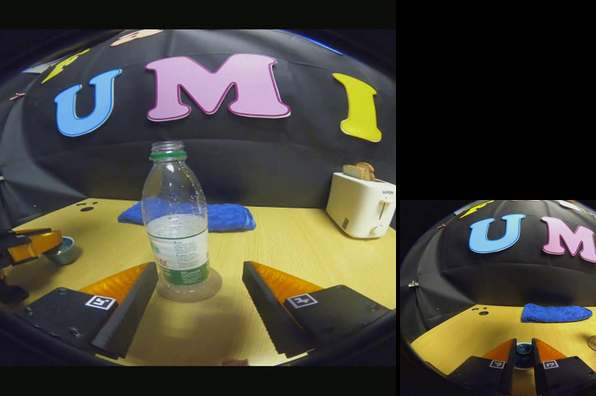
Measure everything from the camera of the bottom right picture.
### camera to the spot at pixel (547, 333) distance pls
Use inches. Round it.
Around 9 inches

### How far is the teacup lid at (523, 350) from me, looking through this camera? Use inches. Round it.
Around 4 inches

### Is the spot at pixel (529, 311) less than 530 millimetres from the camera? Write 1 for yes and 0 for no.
1

